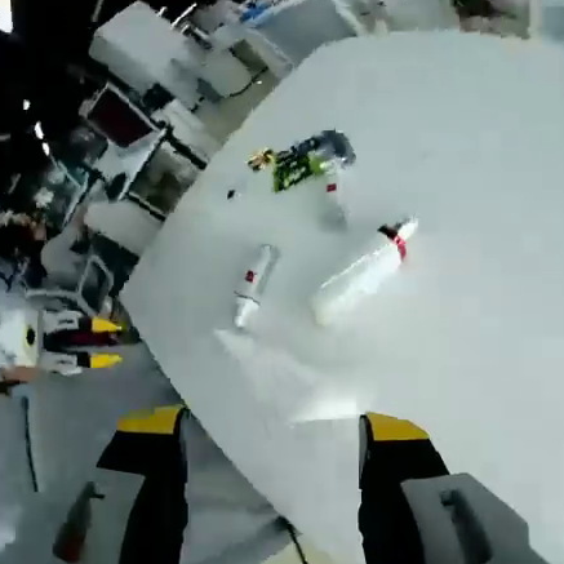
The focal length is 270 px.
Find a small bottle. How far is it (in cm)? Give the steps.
Position in the image: (380, 256)
Endpoints: (355, 259), (381, 285)
Size in pixels = √((381 − 355)² + (285 − 259)²) = 37 px
Physical size ≈ 4.0 cm
Distance from the camera = focal length × physical size ÷ size in pixels = 270 × 4.0 ÷ 37 = 29.2 cm
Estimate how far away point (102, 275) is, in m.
1.561
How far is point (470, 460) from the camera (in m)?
0.170
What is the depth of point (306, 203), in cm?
41.1
